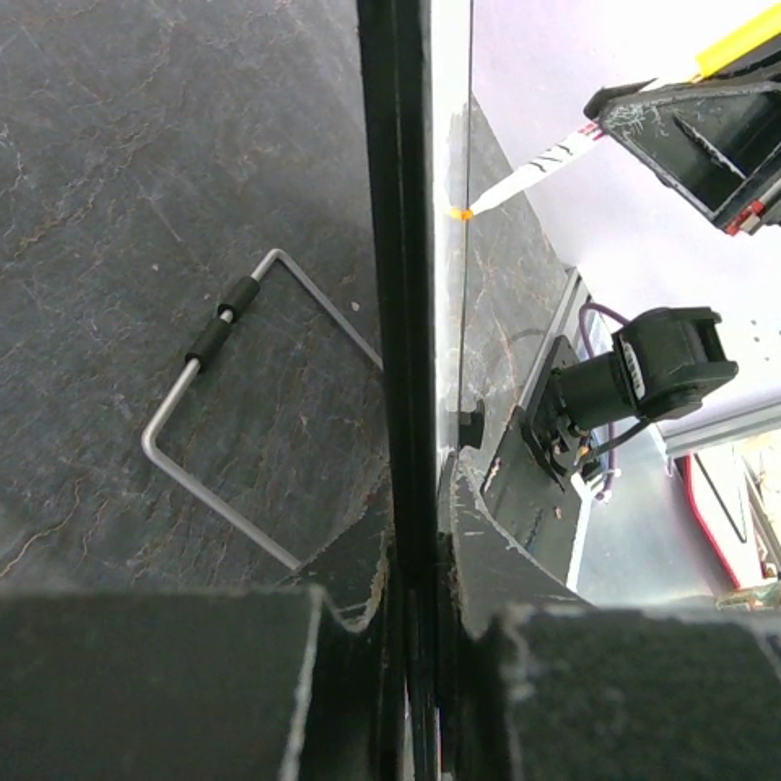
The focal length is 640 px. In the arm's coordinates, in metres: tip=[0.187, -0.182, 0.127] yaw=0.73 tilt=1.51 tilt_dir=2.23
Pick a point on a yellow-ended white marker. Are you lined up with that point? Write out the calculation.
Yellow-ended white marker: at (767, 25)
Spot straight below the gripper: (135, 584)
Error right in the image ≈ 0.101 m
Error up in the image ≈ 0.227 m
Image right, in the arm's axes = (cos(yaw), sin(yaw)) = (cos(0.73), sin(0.73)) = (0.745, 0.667)
Image up, in the arm's axes = (-sin(yaw), cos(yaw)) = (-0.667, 0.745)
Move = error right × image right + error up × image up = 0.101 × (0.745, 0.667) + 0.227 × (-0.667, 0.745) = (-0.076, 0.236) m
Target = tip + move = (0.187, -0.182) + (-0.076, 0.236) = (0.111, 0.054) m
Length of the move = √((-0.076)² + 0.236²) = 0.248 m
Lined up (within 0.02 m)? 0.248 ≥ 0.02, so no
